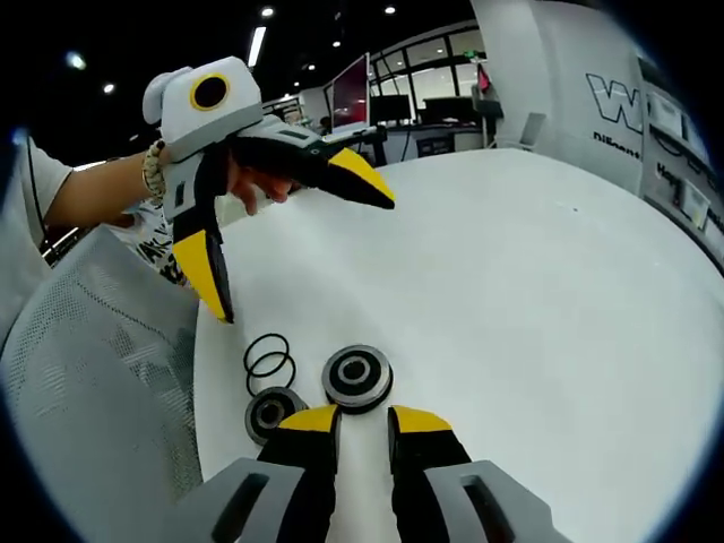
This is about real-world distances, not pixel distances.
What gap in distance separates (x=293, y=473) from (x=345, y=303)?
16.5 centimetres

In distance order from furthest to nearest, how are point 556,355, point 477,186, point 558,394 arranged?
1. point 477,186
2. point 556,355
3. point 558,394

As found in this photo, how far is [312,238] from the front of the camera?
32.4 cm

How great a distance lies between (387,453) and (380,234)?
0.245 meters

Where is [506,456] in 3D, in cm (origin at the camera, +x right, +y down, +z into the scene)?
(8.0, 9.5, 9.2)

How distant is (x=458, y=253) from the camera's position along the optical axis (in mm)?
239

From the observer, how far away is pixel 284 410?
12.1cm

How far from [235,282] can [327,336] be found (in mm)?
169

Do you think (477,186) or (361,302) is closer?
(361,302)

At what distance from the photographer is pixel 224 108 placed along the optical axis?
0.349 feet

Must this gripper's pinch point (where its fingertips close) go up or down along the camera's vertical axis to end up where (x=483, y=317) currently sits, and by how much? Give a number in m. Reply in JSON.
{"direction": "up", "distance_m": 0.038}

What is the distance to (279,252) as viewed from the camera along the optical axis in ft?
1.018

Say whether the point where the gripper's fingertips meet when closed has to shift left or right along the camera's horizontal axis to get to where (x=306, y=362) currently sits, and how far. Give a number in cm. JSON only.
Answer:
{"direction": "left", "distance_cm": 4.8}

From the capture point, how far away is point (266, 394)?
132 millimetres

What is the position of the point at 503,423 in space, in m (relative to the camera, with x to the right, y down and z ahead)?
(0.083, 0.081, 0.108)

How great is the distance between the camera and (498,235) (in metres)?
0.254

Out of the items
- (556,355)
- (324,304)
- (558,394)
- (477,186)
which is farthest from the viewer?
(477,186)

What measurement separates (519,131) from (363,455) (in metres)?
2.351

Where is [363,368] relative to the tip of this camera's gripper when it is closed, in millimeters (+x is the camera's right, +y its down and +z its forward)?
(-5, -13, 12)

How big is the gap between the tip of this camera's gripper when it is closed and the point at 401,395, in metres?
0.024

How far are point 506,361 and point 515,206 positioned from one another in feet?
0.946

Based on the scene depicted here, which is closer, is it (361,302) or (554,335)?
(554,335)

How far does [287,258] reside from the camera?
29.4cm

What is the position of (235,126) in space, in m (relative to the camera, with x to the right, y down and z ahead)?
(-0.092, -0.115, 0.124)

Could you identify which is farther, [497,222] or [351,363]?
[497,222]

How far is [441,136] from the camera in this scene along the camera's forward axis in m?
1.656

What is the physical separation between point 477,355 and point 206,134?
24.2 cm
